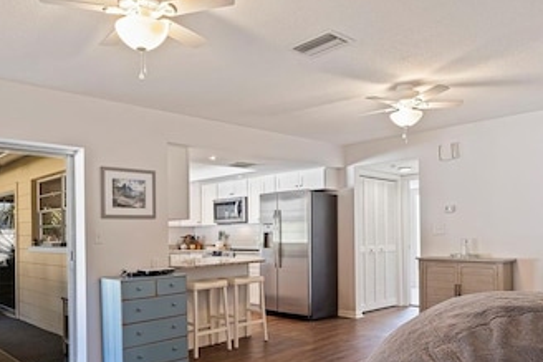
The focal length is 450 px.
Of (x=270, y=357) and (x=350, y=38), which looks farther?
(x=270, y=357)

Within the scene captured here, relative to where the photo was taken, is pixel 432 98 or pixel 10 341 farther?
pixel 432 98

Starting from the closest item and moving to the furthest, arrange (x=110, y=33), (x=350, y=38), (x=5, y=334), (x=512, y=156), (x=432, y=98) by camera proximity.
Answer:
(x=110, y=33) → (x=350, y=38) → (x=5, y=334) → (x=432, y=98) → (x=512, y=156)

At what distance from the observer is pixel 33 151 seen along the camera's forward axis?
3880 mm

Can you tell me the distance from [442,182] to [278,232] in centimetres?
237

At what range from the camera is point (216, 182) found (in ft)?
28.4

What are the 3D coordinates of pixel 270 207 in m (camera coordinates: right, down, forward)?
(-0.06, 0.45, 7.23)

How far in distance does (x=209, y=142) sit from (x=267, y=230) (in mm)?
2440

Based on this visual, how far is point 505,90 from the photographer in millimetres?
4692

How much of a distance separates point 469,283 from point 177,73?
4061 mm

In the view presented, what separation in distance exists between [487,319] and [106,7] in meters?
2.23

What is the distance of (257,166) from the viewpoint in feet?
23.6

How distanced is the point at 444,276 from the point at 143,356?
369 centimetres

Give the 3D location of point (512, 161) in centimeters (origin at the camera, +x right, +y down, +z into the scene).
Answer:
(273, -18, 570)

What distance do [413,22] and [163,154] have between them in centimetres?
268

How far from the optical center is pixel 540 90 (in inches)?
187

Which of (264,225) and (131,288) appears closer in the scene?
(131,288)

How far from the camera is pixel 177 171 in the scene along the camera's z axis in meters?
5.00

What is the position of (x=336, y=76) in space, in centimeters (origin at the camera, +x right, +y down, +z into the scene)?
(52, -86, 406)

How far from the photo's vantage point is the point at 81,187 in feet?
13.2

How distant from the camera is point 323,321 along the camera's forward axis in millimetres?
6514

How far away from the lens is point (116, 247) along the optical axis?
13.8ft

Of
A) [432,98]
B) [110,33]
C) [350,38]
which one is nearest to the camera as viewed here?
[110,33]
